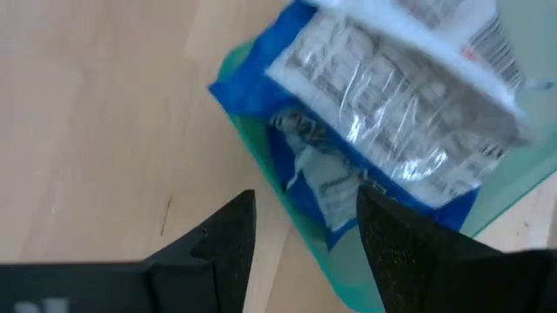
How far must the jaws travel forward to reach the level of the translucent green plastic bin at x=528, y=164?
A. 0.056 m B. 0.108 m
B
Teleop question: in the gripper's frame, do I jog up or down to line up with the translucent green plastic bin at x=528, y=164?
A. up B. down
B
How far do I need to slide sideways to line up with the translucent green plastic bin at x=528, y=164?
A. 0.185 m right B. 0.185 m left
A
